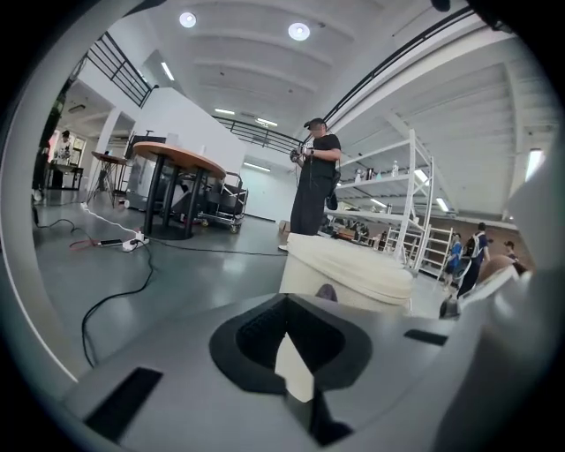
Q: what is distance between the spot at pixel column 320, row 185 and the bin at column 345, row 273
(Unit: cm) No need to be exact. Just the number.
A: 129
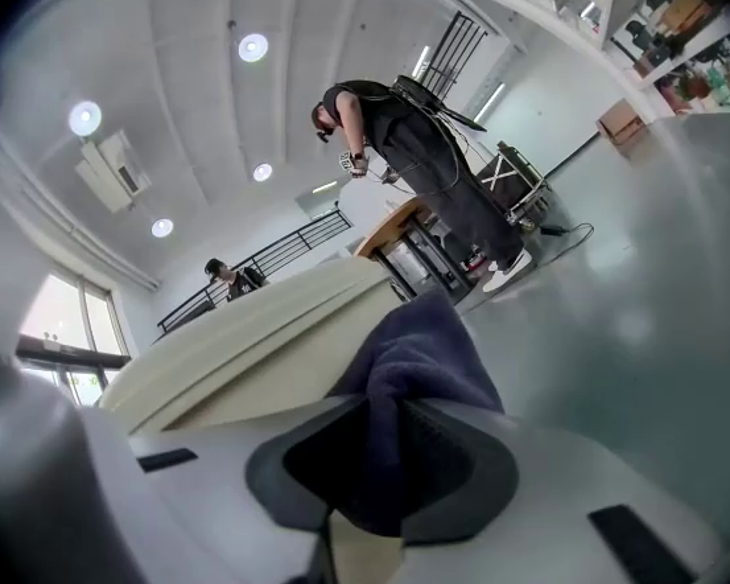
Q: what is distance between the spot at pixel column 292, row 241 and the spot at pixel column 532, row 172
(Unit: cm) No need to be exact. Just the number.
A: 571
